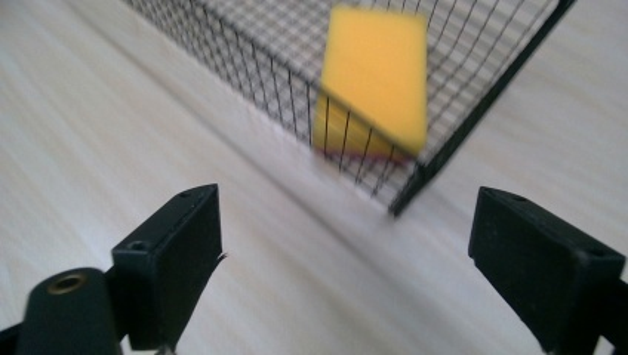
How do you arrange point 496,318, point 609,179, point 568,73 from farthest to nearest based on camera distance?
point 568,73, point 609,179, point 496,318

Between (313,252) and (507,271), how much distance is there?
5.16 inches

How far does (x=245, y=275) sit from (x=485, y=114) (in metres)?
0.201

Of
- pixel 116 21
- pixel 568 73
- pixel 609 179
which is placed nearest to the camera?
pixel 609 179

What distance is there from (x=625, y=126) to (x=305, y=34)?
246mm

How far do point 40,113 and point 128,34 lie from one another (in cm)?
9.1

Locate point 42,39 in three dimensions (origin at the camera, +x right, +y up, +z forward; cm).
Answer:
(-22.5, 11.6, 26.6)

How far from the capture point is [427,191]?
0.212 metres

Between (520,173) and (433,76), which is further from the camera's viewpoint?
(433,76)

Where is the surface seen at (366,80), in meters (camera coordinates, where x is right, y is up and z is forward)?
(0.036, 0.065, 0.212)

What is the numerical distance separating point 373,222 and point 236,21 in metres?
0.203

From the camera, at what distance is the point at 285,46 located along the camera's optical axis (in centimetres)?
25.9

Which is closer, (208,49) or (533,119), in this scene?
(533,119)

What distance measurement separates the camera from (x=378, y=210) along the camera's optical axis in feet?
0.684

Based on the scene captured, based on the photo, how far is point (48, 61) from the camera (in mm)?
258

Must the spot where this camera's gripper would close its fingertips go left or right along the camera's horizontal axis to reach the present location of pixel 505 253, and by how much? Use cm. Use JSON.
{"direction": "right", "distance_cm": 3.9}

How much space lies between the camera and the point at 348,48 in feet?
0.728

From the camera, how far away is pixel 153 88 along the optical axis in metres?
0.246

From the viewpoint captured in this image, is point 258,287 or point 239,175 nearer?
point 258,287

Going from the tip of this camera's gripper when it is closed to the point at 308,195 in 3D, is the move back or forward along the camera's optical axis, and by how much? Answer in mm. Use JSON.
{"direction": "forward", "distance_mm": 101}

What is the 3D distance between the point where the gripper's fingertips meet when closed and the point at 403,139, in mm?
102

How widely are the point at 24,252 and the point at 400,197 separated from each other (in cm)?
24.2

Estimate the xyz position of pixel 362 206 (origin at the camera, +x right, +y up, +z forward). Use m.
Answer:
(0.032, -0.018, 0.210)

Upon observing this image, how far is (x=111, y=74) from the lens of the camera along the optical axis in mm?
252

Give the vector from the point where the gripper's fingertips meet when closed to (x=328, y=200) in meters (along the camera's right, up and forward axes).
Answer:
(0.001, -0.006, 0.099)

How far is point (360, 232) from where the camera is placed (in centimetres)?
20.4

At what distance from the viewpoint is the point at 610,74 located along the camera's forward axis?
0.245 m
